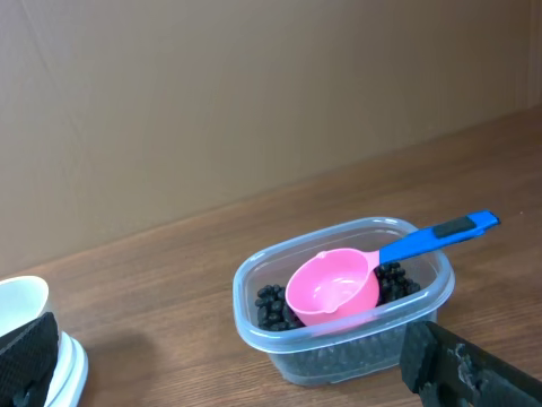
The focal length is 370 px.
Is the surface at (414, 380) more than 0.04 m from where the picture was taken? Yes
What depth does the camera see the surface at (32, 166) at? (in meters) About 0.561 m
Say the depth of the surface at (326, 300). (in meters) About 0.308 m
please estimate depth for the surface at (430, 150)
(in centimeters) About 60.3 cm
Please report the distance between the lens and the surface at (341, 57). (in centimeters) About 56.6 cm
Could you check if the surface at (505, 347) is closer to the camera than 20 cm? No
